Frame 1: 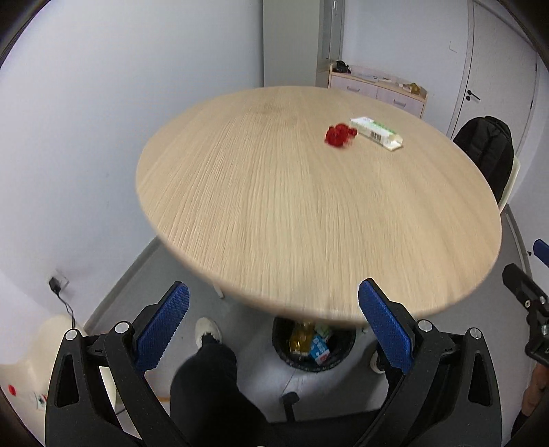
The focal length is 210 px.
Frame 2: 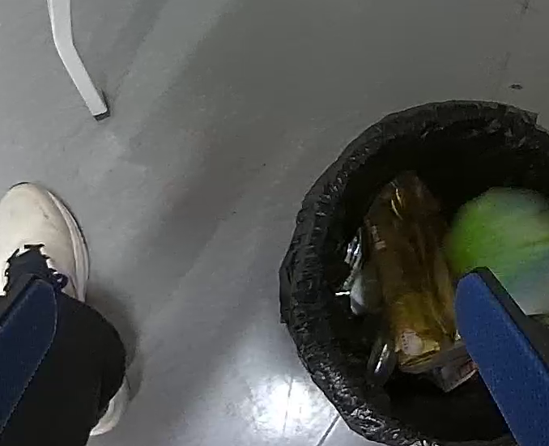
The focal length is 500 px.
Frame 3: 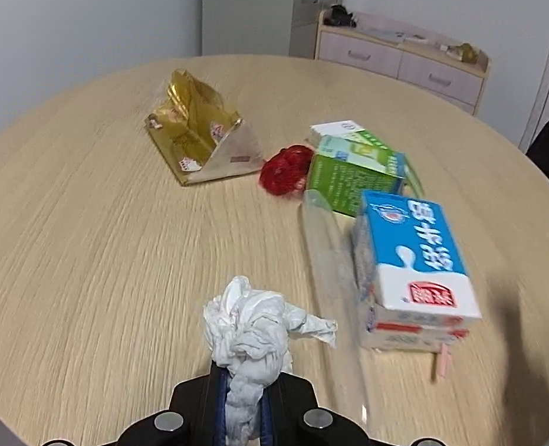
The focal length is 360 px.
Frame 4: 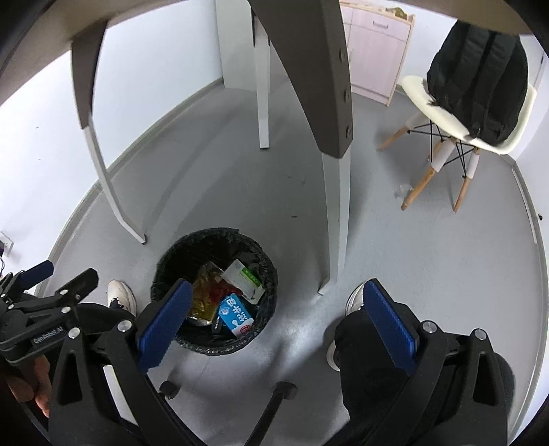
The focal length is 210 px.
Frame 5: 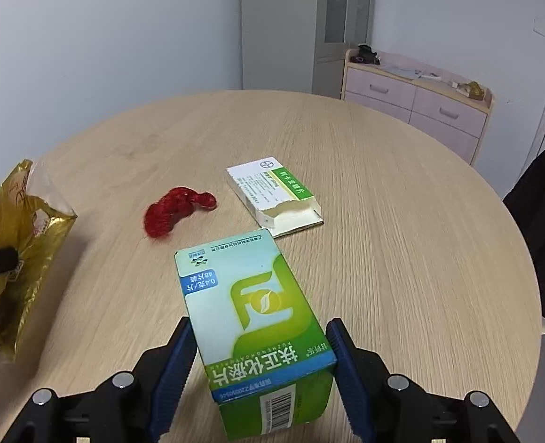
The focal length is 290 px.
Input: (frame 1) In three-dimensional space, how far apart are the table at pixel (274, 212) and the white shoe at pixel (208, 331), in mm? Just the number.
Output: 720
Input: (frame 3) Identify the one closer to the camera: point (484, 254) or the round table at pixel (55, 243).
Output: round table at pixel (55, 243)
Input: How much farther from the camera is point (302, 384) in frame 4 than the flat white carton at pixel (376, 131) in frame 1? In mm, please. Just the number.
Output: 132
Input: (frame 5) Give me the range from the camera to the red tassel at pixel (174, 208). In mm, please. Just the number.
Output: 271
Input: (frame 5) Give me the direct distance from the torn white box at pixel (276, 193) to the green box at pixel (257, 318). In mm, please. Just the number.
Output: 193
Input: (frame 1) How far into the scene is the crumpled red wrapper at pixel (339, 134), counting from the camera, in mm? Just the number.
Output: 320
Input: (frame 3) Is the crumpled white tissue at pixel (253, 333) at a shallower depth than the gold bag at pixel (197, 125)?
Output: yep
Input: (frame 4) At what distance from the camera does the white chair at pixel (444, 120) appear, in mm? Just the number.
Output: 439
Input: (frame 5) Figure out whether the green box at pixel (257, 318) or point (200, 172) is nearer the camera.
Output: green box at pixel (257, 318)
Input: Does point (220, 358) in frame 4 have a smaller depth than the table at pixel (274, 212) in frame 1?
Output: nope
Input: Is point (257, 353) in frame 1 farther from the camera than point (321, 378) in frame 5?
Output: yep
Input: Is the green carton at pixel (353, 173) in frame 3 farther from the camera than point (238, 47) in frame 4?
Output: nope
